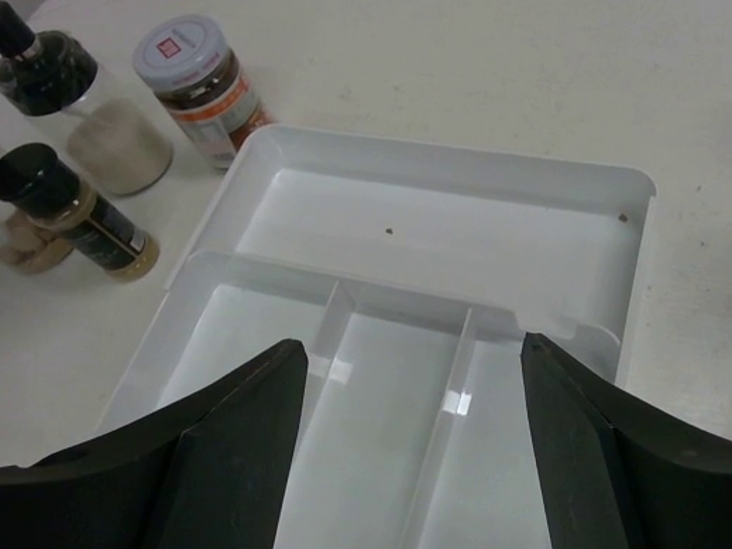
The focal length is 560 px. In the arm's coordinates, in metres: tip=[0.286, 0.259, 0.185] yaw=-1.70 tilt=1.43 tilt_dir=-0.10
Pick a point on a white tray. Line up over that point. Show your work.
White tray: pixel (411, 258)
Spot straight below the gripper: (486, 476)
Offset right in the picture ≈ -0.039 m
Offset up in the picture ≈ 0.135 m
Picture right, in the arm's axes = (cos(yaw), sin(yaw)) = (cos(-1.70), sin(-1.70)) = (-0.129, -0.992)
Picture up, in the arm's axes = (-sin(yaw), cos(yaw)) = (0.992, -0.129)
Move = offset right × picture right + offset up × picture up = -0.039 × (-0.129, -0.992) + 0.135 × (0.992, -0.129) = (0.139, 0.021) m
Target = tip + move = (0.286, 0.259) + (0.139, 0.021) = (0.425, 0.280) m
Length of the move = √(0.139² + 0.021²) = 0.141 m
Lined up already (within 0.02 m)? 0.141 ≥ 0.02, so no
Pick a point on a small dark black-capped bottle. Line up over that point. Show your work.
Small dark black-capped bottle: pixel (28, 177)
Spot straight below the gripper: (486, 476)
Offset right in the picture ≈ -0.235 m
Offset up in the picture ≈ 0.151 m
Picture right, in the arm's axes = (cos(yaw), sin(yaw)) = (cos(-1.70), sin(-1.70)) = (-0.129, -0.992)
Picture up, in the arm's axes = (-sin(yaw), cos(yaw)) = (0.992, -0.129)
Move = offset right × picture right + offset up × picture up = -0.235 × (-0.129, -0.992) + 0.151 × (0.992, -0.129) = (0.180, 0.214) m
Target = tip + move = (0.286, 0.259) + (0.180, 0.214) = (0.466, 0.473) m
Length of the move = √(0.180² + 0.214²) = 0.280 m
Lined up already (within 0.02 m)? 0.280 ≥ 0.02, so no
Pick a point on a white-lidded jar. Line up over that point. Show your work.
White-lidded jar: pixel (185, 61)
Spot straight below the gripper: (486, 476)
Offset right in the picture ≈ -0.163 m
Offset up in the picture ≈ 0.240 m
Picture right, in the arm's axes = (cos(yaw), sin(yaw)) = (cos(-1.70), sin(-1.70)) = (-0.129, -0.992)
Picture up, in the arm's axes = (-sin(yaw), cos(yaw)) = (0.992, -0.129)
Move = offset right × picture right + offset up × picture up = -0.163 × (-0.129, -0.992) + 0.240 × (0.992, -0.129) = (0.259, 0.131) m
Target = tip + move = (0.286, 0.259) + (0.259, 0.131) = (0.545, 0.390) m
Length of the move = √(0.259² + 0.131²) = 0.290 m
Lined up already (within 0.02 m)? 0.290 ≥ 0.02, so no
